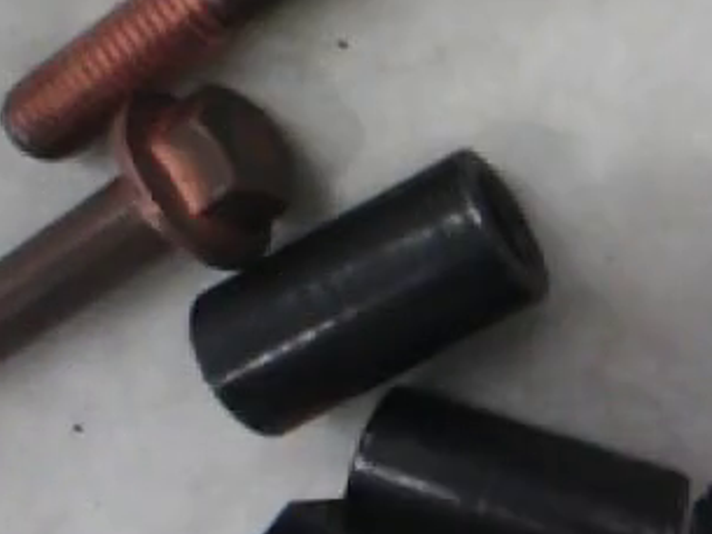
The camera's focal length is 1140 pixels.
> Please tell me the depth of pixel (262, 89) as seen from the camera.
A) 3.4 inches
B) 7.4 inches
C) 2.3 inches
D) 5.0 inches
D)
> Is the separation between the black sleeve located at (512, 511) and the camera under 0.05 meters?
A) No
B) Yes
A)
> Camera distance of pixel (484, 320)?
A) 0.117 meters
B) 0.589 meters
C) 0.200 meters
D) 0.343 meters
A)
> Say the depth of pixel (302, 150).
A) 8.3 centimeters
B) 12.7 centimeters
B)
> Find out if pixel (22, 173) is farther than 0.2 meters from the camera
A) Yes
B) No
B)
